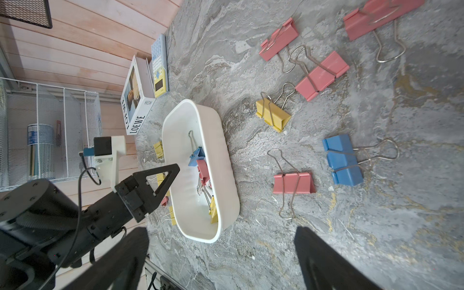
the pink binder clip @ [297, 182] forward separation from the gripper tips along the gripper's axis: 109 millimeters
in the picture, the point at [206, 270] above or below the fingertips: below
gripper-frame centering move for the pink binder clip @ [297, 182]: right by 98 millimeters, down by 52 millimeters
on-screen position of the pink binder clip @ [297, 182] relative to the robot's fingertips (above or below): above
